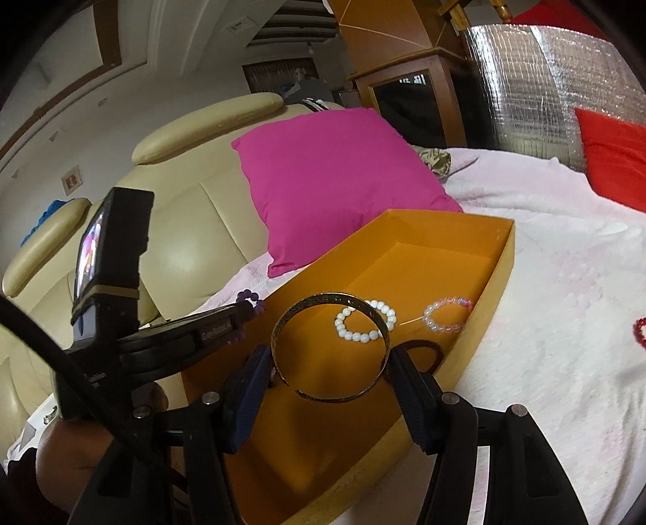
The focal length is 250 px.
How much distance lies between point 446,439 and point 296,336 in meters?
0.241

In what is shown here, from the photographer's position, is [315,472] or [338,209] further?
[338,209]

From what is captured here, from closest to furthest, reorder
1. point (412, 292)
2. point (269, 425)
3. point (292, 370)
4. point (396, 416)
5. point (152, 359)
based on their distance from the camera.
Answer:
point (152, 359)
point (396, 416)
point (269, 425)
point (292, 370)
point (412, 292)

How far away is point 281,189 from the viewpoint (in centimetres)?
41.3

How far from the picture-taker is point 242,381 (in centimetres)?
8.5

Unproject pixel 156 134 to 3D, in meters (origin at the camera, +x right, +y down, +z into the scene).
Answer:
(-0.484, -0.426, 0.484)

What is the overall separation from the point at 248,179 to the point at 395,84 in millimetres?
725

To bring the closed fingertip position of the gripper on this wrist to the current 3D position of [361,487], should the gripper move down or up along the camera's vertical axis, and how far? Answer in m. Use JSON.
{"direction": "down", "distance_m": 0.088}

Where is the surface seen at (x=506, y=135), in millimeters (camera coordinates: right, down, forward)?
(702, -580, 645)

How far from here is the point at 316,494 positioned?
0.132 meters

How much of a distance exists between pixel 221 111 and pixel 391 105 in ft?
2.111

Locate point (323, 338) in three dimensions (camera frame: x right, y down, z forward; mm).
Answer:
(-4, 59, 267)

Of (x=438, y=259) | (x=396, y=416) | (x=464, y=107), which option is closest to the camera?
(x=396, y=416)

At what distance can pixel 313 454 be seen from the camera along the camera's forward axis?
16.1cm

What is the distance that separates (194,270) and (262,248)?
0.151 m

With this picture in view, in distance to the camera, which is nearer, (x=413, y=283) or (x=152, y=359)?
(x=152, y=359)

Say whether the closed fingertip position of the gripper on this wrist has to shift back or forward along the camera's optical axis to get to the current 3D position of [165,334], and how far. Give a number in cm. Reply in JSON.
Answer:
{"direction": "back", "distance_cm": 4.1}

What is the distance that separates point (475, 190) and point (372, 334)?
1.483 feet

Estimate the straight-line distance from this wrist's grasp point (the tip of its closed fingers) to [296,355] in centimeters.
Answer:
14.0

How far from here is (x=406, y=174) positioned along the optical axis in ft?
1.390

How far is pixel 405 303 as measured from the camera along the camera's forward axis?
0.884 ft

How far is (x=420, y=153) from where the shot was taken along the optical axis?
20.61 inches

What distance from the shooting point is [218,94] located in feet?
9.490

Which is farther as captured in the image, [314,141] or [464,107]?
[464,107]

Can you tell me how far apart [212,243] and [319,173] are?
0.256 metres

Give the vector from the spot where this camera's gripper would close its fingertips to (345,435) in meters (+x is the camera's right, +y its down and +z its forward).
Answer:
(0.013, 0.081, 0.038)

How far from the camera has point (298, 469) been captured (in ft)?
0.502
